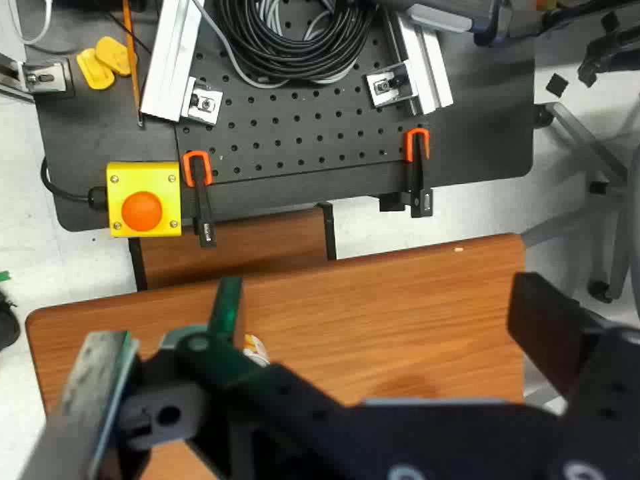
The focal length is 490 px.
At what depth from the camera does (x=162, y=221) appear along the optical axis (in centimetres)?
50.3

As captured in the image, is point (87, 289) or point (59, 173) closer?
point (59, 173)

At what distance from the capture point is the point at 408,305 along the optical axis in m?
0.622

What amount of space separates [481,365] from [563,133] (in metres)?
1.058

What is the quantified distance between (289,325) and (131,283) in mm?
780

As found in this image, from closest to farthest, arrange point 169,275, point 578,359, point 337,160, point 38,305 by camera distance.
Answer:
1. point 578,359
2. point 337,160
3. point 169,275
4. point 38,305

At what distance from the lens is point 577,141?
1397 mm

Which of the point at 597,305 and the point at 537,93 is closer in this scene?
the point at 537,93

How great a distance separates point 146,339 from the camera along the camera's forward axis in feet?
1.769

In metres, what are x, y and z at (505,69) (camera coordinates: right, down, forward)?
(0.230, -0.213, 0.626)

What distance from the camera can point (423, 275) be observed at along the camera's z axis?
0.617m

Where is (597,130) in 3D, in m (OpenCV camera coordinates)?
(0.828, -0.329, 1.519)

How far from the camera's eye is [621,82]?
4.958ft

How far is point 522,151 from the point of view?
660 mm

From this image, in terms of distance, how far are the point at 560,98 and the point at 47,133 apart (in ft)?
4.618

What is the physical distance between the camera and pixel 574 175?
4.960 ft

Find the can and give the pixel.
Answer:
(256, 348)
